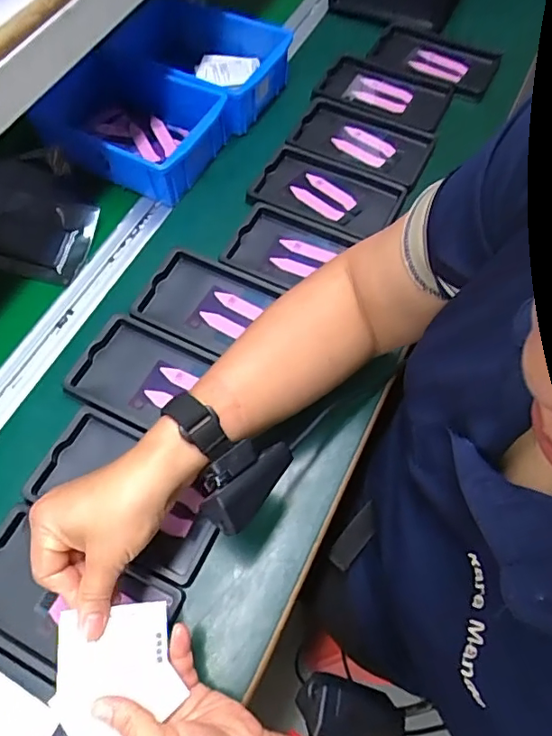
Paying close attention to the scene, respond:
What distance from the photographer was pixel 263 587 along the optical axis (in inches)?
16.64

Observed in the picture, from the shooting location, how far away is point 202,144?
0.57m

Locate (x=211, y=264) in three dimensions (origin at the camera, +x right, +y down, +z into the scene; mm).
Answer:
(-67, -107, 549)

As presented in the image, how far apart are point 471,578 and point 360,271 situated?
0.22 meters

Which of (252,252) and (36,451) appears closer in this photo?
(36,451)

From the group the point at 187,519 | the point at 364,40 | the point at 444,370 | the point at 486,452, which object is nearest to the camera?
the point at 486,452

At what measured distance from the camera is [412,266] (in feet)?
1.13

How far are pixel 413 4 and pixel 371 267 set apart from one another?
0.53 m

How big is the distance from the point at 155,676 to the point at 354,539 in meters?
0.23

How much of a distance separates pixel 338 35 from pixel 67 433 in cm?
63.1

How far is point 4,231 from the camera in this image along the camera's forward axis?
0.58m

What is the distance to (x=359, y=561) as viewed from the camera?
0.50m

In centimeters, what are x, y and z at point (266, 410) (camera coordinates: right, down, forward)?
(-0.7, 3.1, 38.4)

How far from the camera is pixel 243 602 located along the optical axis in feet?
1.37

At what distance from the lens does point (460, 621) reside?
10.52 inches

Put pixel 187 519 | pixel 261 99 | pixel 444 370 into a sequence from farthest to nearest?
pixel 261 99 → pixel 187 519 → pixel 444 370

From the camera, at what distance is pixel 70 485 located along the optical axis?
1.131 feet

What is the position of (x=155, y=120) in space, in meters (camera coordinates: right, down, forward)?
(-0.144, -0.296, 0.631)

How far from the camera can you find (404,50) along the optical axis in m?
0.70

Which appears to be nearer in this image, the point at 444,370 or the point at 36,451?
the point at 444,370

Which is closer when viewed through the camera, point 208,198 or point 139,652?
point 139,652

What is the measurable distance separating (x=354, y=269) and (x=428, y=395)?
115 mm

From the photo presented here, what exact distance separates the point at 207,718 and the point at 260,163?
0.54 m
